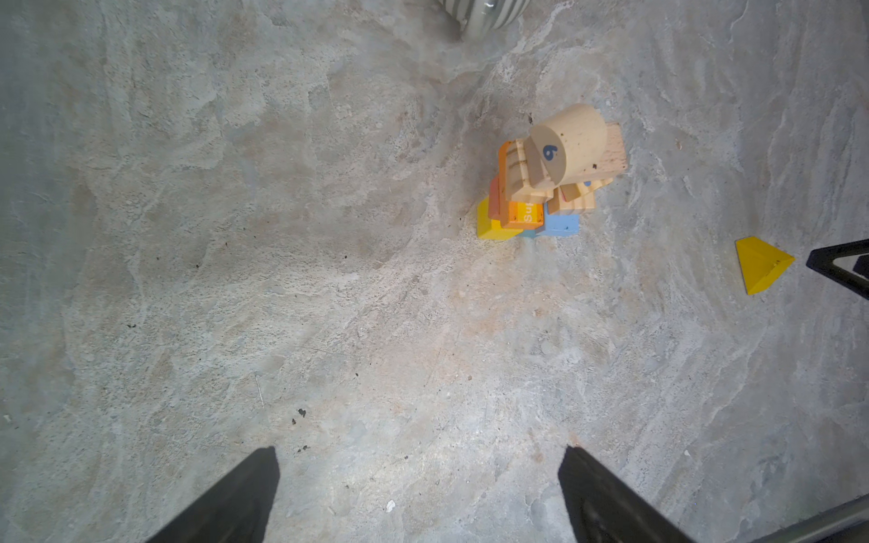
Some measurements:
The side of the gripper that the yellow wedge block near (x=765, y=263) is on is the right.
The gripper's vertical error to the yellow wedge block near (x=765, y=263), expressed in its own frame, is 3.1 cm down.
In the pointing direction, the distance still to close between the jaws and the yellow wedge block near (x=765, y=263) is 23.2 cm.
